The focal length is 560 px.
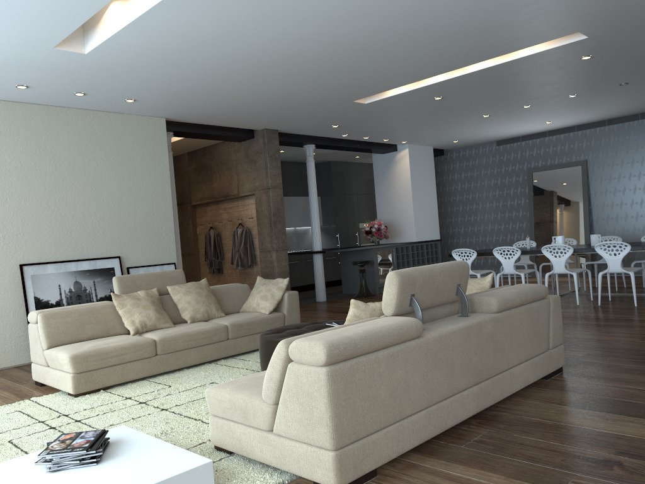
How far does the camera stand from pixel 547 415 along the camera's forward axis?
10.9 feet

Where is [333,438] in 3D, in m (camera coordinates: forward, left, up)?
(2.47, -0.05, -0.87)

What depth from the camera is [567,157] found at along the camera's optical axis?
11231 millimetres

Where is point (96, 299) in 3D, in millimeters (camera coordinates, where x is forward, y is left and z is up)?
(6823, 2766, -696)

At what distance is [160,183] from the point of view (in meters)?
7.63

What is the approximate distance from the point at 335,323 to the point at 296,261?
7427 mm

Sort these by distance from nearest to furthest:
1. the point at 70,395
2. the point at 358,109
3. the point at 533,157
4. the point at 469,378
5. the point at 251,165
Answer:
the point at 469,378 < the point at 70,395 < the point at 358,109 < the point at 251,165 < the point at 533,157

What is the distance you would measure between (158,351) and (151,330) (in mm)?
401

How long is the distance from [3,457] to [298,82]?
4766mm

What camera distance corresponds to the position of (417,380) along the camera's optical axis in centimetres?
291

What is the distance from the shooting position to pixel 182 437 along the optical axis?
3.39m

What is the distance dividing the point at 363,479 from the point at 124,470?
3.59ft

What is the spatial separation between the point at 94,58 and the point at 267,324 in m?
3.11

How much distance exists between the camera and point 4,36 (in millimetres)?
4544

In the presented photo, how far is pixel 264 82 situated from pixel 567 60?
139 inches

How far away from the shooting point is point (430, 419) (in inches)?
117

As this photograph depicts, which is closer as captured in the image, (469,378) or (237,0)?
(469,378)

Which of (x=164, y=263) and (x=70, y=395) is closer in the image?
(x=70, y=395)

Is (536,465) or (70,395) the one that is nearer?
(536,465)

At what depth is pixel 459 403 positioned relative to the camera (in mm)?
3180

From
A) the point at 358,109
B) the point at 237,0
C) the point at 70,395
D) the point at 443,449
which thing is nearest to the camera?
the point at 443,449

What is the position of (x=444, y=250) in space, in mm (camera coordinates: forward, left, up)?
(13387, -2921, -204)

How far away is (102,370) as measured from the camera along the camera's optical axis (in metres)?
4.72
